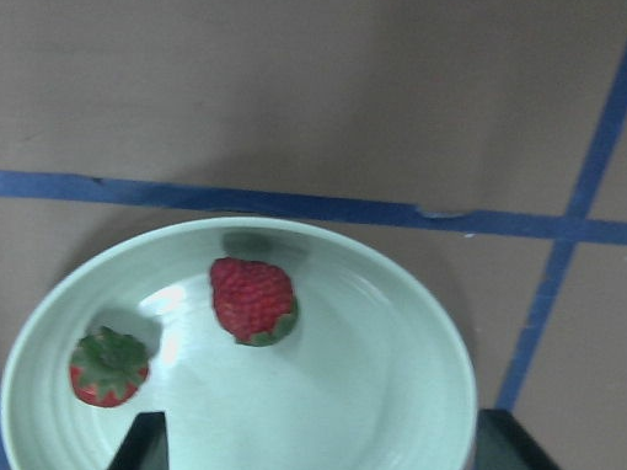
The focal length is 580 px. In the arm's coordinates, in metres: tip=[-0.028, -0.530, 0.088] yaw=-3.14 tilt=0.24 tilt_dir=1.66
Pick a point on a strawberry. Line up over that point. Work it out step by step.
Strawberry: at (255, 304)
Where the gripper would land: (307, 298)
Gap right in the image ~ -0.020 m
Gap up in the image ~ 0.010 m
Image right, in the arm's axes = (cos(yaw), sin(yaw)) = (cos(-3.14), sin(-3.14)) = (-1.000, -0.002)
Image up, in the arm's axes = (-sin(yaw), cos(yaw)) = (0.002, -1.000)
Move = gap right * image right + gap up * image up = -0.020 * (-1.000, -0.002) + 0.010 * (0.002, -1.000) = (0.020, -0.010) m
New position = tip + move = (-0.028, -0.530) + (0.020, -0.010) = (-0.008, -0.540) m
Length of the move = sqrt(0.020**2 + (-0.010)**2) = 0.022 m
Lined up before the move (within 0.02 m)? 0.022 >= 0.02, so no
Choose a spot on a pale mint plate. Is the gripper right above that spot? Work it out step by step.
Pale mint plate: at (321, 443)
Where the gripper would land: (307, 298)
Gap right in the image ~ 0.006 m
Gap up in the image ~ -0.078 m
Image right, in the arm's axes = (cos(yaw), sin(yaw)) = (cos(-3.14), sin(-3.14)) = (-1.000, -0.002)
Image up, in the arm's axes = (-sin(yaw), cos(yaw)) = (0.002, -1.000)
Move = gap right * image right + gap up * image up = 0.006 * (-1.000, -0.002) + (-0.078) * (0.002, -1.000) = (-0.006, 0.078) m
New position = tip + move = (-0.028, -0.530) + (-0.006, 0.078) = (-0.034, -0.452) m
Length of the move = sqrt((-0.006)**2 + 0.078**2) = 0.078 m
Lined up (within 0.02 m)? 0.078 >= 0.02, so no
